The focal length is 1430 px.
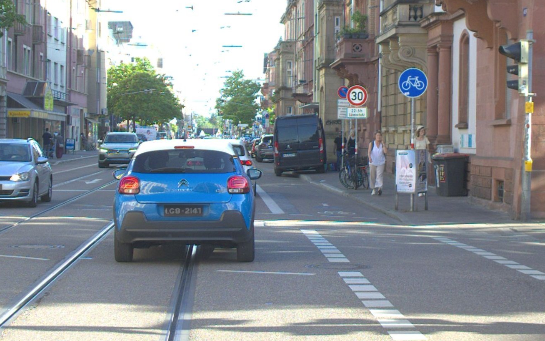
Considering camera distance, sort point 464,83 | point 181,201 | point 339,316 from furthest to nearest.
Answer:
point 464,83
point 181,201
point 339,316

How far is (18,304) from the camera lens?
42.0 ft

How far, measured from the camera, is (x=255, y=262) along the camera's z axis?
16670 millimetres

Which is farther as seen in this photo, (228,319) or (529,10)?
(529,10)

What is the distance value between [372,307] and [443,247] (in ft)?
25.3

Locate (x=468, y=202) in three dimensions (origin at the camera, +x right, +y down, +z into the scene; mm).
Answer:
(4375, 715, 32118)

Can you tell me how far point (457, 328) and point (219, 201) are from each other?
549 cm

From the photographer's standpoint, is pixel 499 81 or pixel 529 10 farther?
pixel 499 81

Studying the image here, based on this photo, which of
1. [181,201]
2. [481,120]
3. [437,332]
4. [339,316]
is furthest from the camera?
[481,120]

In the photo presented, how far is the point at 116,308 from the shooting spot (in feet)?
41.3

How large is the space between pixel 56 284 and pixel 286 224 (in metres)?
10.8

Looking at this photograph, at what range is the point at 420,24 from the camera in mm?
41765

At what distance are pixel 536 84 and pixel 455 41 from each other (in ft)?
44.2

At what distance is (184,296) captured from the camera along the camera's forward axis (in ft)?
45.0

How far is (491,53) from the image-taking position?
32.3 metres

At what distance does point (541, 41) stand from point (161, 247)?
11.0 meters

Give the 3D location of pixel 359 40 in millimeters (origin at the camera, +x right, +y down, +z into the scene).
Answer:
(3566, -5279, 58742)

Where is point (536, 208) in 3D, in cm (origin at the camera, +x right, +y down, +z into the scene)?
(481, 68, 2624)

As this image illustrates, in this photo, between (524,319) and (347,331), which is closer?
(347,331)

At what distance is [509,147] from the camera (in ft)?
99.4

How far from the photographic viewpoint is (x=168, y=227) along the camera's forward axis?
16227mm

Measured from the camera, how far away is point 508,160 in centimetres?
2994

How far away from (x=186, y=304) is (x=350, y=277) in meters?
2.66
